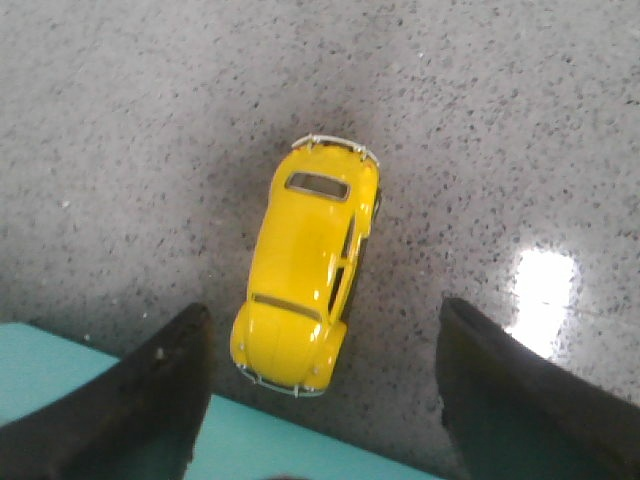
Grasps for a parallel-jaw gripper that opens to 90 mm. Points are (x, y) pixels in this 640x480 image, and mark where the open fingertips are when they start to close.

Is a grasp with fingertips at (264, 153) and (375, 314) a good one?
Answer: Yes

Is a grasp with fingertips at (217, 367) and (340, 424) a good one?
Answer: No

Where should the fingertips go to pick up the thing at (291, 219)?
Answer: [[249, 247], [378, 285]]

